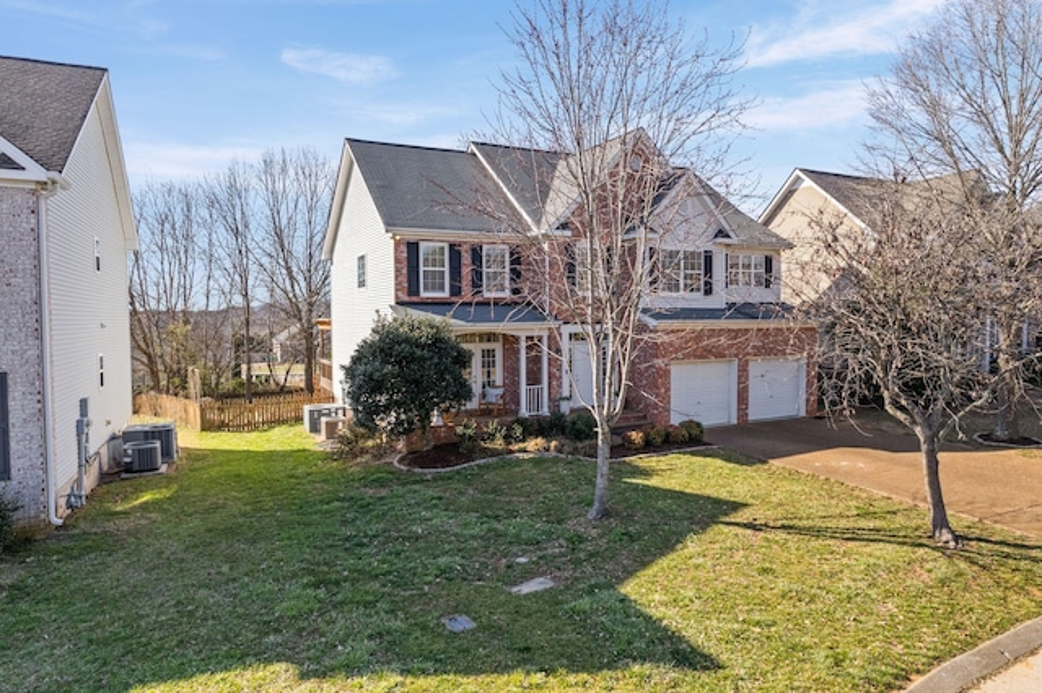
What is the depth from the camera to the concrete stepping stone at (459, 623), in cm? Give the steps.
Opposite edges: (444, 626), (473, 620)
Actual size parallel to the image plane ≈ 30.9 cm
Size in the image = √((473 − 444)² + (626 − 620)²) = 30 px
Focal length ≈ 610 px
Distance from the camera = focal length × actual size ÷ size in the image = 610 × 30.9 ÷ 30 = 628.3 cm
